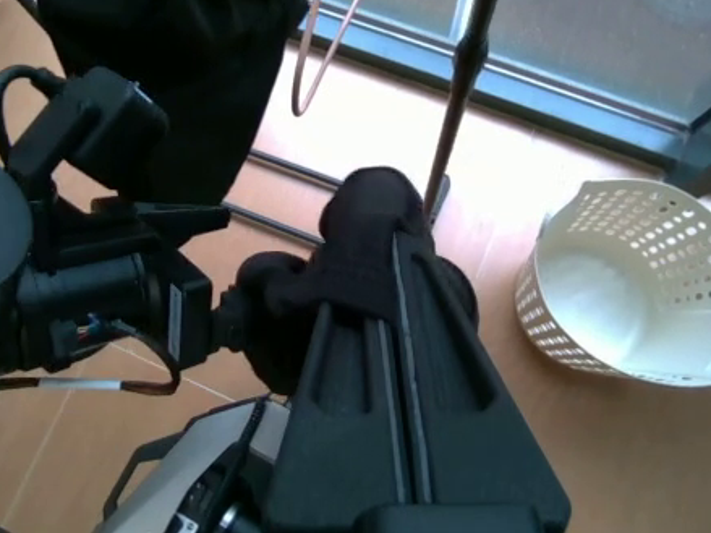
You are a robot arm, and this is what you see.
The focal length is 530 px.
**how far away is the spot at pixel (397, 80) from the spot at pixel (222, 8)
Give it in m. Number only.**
1.02

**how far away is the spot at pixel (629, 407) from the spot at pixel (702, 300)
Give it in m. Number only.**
0.31

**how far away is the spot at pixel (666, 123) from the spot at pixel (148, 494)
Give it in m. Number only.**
1.45

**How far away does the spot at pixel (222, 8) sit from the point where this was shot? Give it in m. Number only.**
0.49

